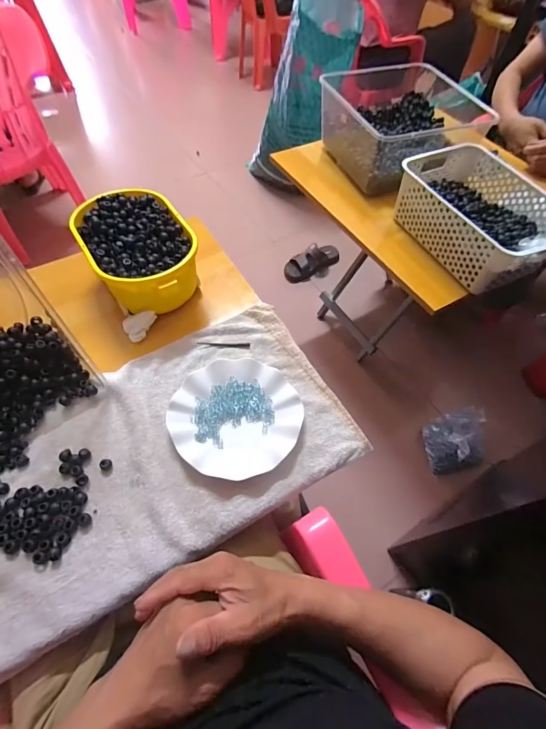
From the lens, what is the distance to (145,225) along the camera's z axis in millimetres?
607

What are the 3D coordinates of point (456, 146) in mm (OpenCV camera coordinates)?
(390, -461, 774)

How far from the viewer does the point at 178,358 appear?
56.6 centimetres

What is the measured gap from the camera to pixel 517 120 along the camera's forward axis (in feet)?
3.29

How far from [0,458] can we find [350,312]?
1.05m

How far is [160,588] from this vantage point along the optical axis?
303mm

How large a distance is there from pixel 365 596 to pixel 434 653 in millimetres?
82

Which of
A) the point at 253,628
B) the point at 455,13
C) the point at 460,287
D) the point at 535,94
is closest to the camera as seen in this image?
the point at 253,628

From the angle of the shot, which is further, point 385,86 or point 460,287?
point 385,86

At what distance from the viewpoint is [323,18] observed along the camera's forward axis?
1.37m

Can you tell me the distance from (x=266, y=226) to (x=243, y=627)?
1558mm

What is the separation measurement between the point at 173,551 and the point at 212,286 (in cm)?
44.6

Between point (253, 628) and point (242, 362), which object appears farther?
point (242, 362)

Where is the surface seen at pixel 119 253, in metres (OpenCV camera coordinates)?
(-0.249, -0.178, 0.577)

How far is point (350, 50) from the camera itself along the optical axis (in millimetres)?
1263

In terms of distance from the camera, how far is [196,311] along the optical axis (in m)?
0.64

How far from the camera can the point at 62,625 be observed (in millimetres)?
370

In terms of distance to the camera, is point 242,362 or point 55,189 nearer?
point 242,362

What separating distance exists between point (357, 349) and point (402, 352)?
14.9cm

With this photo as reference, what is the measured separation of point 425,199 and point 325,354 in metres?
0.60

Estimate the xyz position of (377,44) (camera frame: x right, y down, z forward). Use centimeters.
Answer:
(42.3, -128.5, 148.8)

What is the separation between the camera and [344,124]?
2.666 ft

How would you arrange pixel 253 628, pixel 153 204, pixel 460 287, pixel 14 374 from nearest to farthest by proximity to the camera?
pixel 253 628
pixel 14 374
pixel 153 204
pixel 460 287
